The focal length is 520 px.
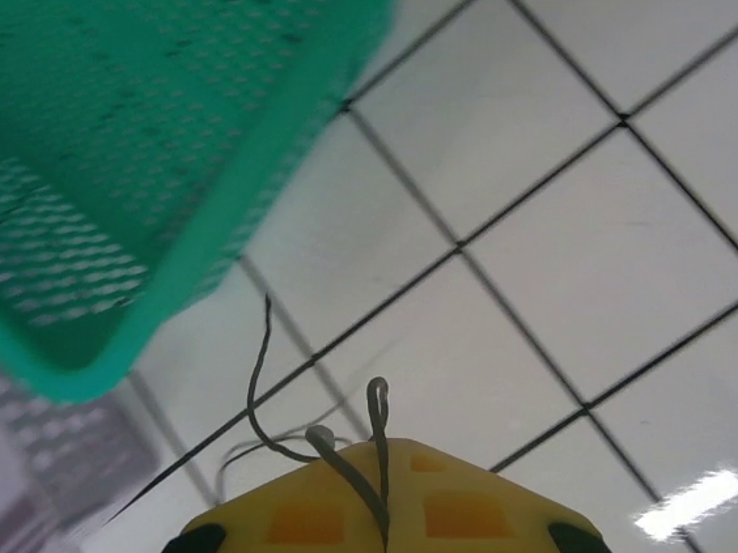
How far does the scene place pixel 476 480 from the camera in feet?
0.24

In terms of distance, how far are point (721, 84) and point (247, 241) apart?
0.25 metres

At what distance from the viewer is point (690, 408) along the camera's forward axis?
0.24 m

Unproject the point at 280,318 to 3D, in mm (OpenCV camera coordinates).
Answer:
(-49, 23, 289)

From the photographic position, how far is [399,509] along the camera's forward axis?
6.7cm

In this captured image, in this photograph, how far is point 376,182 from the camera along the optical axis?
27.9cm

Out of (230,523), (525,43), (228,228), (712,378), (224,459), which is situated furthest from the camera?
(224,459)

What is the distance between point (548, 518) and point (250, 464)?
0.837ft

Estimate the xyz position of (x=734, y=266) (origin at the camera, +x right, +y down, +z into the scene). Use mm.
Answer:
(169, -5, 235)

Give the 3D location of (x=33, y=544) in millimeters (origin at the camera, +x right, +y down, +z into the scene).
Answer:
(-211, 168, 322)

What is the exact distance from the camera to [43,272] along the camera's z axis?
248 millimetres

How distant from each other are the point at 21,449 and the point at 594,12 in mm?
341

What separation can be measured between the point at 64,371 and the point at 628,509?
25.5 centimetres

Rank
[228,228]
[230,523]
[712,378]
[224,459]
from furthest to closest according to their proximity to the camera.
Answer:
[224,459], [712,378], [228,228], [230,523]

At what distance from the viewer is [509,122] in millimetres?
263

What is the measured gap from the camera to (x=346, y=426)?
278 mm

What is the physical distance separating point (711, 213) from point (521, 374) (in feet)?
0.38

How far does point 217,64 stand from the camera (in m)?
0.30

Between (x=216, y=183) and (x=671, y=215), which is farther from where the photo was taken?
(x=671, y=215)

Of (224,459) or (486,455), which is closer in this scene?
(486,455)

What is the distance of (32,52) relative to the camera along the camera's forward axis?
13.05 inches

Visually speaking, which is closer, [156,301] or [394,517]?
[394,517]

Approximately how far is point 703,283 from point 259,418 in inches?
9.31
